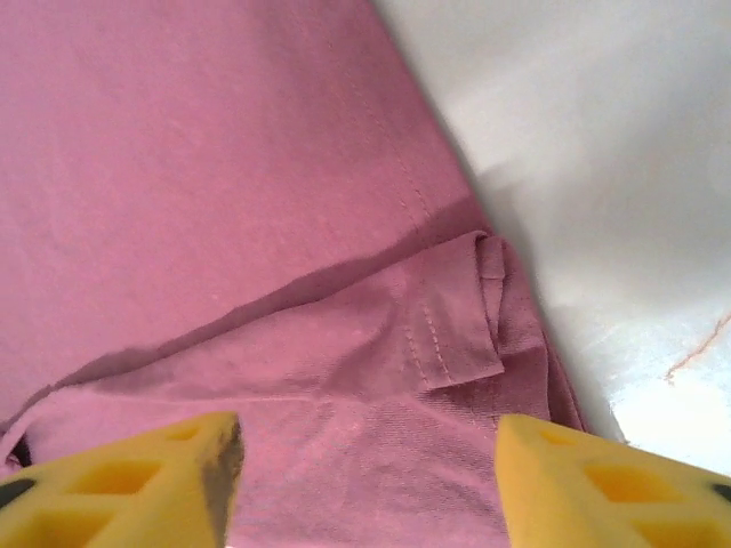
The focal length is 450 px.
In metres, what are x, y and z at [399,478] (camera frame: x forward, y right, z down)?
(0.159, 0.013, 0.073)

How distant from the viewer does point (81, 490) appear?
6.5cm

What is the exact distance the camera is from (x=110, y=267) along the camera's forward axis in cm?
21.6

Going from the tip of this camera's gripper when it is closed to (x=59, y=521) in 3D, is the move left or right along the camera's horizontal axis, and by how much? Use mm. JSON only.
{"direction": "left", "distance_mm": 42}

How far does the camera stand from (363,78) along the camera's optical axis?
127mm

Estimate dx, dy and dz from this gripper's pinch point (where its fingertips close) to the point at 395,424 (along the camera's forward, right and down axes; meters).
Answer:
(0.058, 0.010, 0.017)

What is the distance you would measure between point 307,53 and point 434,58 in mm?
40

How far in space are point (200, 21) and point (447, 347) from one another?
0.133 metres

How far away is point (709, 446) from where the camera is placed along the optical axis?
0.114 metres

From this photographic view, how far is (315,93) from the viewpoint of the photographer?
0.136 meters

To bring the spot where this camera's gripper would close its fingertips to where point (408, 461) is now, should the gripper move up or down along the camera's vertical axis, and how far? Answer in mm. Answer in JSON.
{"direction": "down", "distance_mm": 31}

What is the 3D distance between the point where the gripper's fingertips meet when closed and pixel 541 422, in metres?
0.034

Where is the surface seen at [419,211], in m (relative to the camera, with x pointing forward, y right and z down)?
(0.132, 0.017, -0.018)

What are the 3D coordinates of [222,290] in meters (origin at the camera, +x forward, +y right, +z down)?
(0.181, -0.057, 0.007)

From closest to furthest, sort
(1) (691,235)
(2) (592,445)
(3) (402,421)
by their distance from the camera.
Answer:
(2) (592,445) → (1) (691,235) → (3) (402,421)

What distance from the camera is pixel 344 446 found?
6.60 inches

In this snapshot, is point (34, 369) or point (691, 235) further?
point (34, 369)

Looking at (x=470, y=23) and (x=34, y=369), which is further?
(x=34, y=369)

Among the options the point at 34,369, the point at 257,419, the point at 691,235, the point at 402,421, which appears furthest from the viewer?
the point at 34,369

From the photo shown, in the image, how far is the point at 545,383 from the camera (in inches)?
4.94

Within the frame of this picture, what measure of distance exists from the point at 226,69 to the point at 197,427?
11.8 centimetres

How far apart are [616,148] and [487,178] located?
0.031 meters

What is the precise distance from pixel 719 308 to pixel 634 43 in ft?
0.207

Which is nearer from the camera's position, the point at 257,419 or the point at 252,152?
the point at 252,152

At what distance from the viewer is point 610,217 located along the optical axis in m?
0.108

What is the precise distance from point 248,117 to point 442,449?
0.128m

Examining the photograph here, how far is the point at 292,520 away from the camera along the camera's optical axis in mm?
197
